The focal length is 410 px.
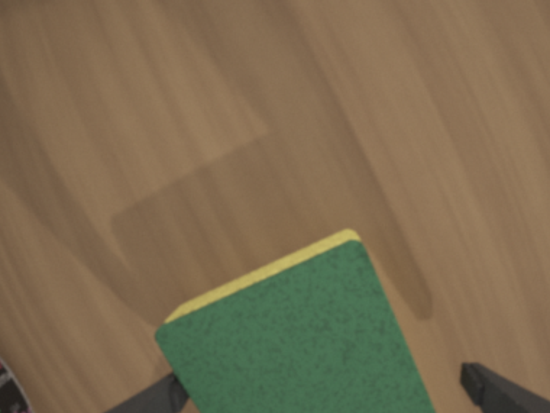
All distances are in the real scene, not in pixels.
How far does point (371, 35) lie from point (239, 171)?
60mm

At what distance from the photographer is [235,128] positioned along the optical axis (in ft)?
0.415

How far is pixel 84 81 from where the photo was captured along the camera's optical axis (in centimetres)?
13.1

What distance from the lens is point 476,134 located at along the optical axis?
118 millimetres

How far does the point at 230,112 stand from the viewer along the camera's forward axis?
12.6 centimetres

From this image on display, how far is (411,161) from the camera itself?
121 millimetres

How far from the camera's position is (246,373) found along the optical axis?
106mm

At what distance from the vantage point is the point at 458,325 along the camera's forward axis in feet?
0.406

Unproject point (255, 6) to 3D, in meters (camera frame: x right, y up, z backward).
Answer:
(-0.008, 0.066, -0.123)

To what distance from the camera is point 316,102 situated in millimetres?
123

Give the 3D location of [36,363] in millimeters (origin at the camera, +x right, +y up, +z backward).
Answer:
(-103, -62, -143)
